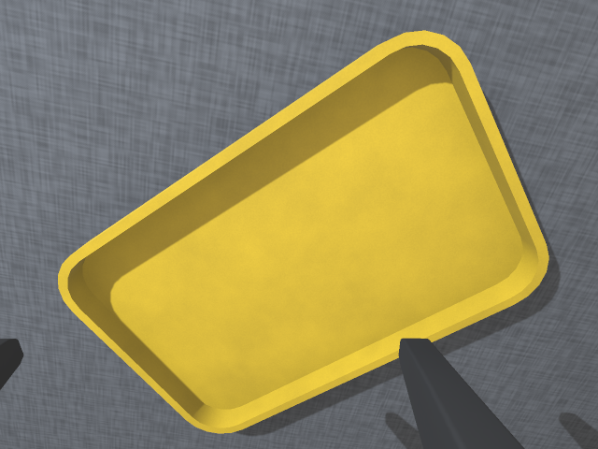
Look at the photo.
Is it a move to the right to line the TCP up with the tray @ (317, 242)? yes
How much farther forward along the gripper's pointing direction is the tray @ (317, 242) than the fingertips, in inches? The axial distance from the jaws to the tray @ (317, 242) is 4.6 in.
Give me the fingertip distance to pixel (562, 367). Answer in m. From the fingertips, the distance to pixel (562, 367) comes to 0.266 m.
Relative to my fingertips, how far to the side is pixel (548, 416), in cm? I need to move sideways to line up with pixel (548, 416), and the move is 21.0 cm right.
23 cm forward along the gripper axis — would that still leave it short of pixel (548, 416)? no
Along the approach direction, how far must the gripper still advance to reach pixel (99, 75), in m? The fingertips would draw even with pixel (99, 75) after a forward move of 0.120 m.
